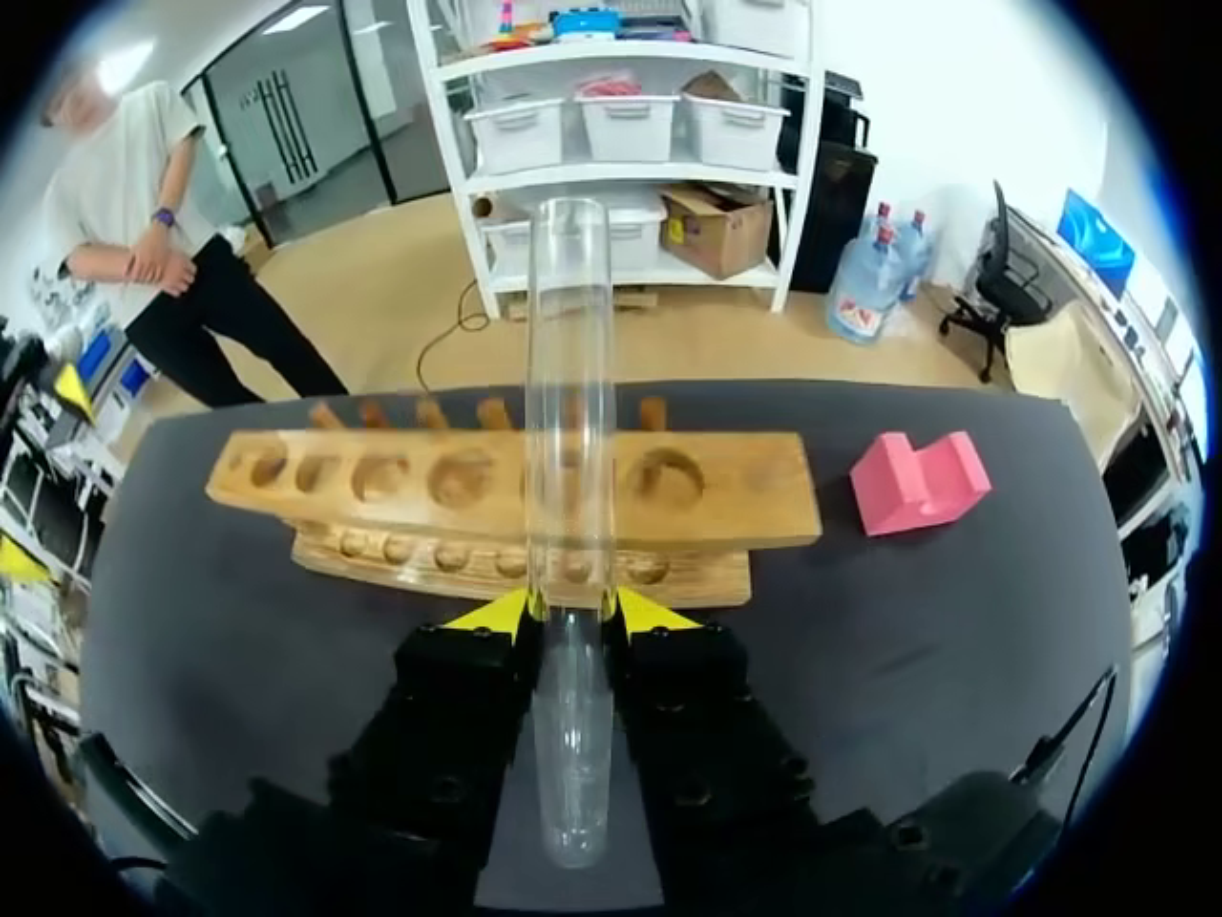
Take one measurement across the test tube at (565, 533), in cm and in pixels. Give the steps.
Physical span ≈ 2.1 cm
Endpoints: (527, 533), (613, 533)
Apparent span = 613 − 527 = 86 px
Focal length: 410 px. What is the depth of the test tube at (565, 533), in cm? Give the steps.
Distance = focal length × physical span ÷ apparent span = 410 × 2.1 ÷ 86 = 10.0 cm
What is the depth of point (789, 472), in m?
0.11
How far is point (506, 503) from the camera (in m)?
0.11
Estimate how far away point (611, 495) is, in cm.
10.3
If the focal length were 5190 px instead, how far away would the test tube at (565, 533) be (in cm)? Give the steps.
Distance = focal length × physical span ÷ apparent span = 5190 × 2.1 ÷ 86 = 126.7 cm
